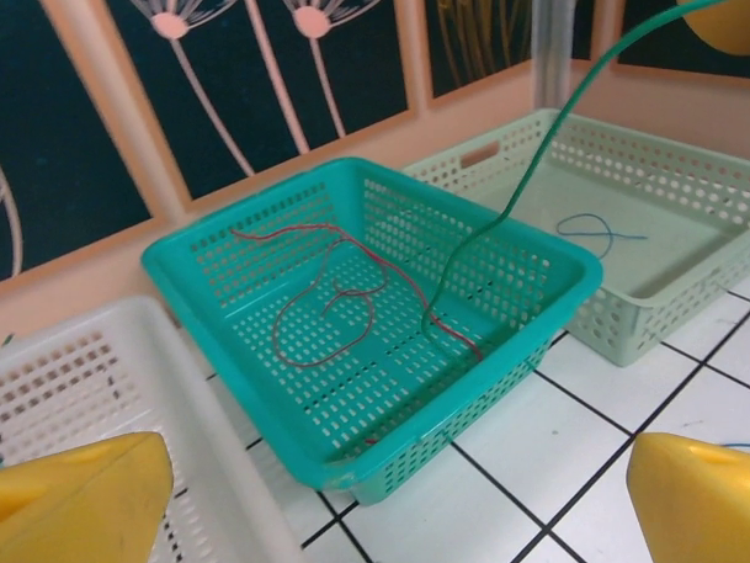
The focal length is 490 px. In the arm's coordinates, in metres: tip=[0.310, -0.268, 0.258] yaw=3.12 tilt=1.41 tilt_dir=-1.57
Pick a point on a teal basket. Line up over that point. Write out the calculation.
Teal basket: pixel (357, 420)
Going straight down, the gripper lands: below the picture
Error right in the picture ~ -0.065 m
Error up in the picture ~ 0.201 m
Picture right, in the arm's axes = (cos(yaw), sin(yaw)) = (cos(3.12), sin(3.12)) = (-1.000, 0.022)
Picture up, in the arm's axes = (-sin(yaw), cos(yaw)) = (-0.022, -1.000)
Move = error right * picture right + error up * picture up = -0.065 * (-1.000, 0.022) + 0.201 * (-0.022, -1.000) = (0.061, -0.202) m
Goal = tip + move = (0.310, -0.268) + (0.061, -0.202) = (0.371, -0.470) m
Length of the move = sqrt(0.061**2 + (-0.202)**2) = 0.211 m
Lined up before the move (within 0.02 m)? 0.211 >= 0.02, so no
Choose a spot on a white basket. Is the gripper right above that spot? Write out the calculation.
White basket: pixel (113, 371)
Going straight down, the gripper lands: below the picture
Error right in the picture ~ -0.271 m
Error up in the picture ~ 0.233 m
Picture right, in the arm's axes = (cos(yaw), sin(yaw)) = (cos(3.12), sin(3.12)) = (-1.000, 0.022)
Picture up, in the arm's axes = (-sin(yaw), cos(yaw)) = (-0.022, -1.000)
Move = error right * picture right + error up * picture up = -0.271 * (-1.000, 0.022) + 0.233 * (-0.022, -1.000) = (0.266, -0.239) m
Goal = tip + move = (0.310, -0.268) + (0.266, -0.239) = (0.576, -0.507) m
Length of the move = sqrt(0.266**2 + (-0.239)**2) = 0.358 m
Lined up (within 0.02 m)? 0.358 >= 0.02, so no
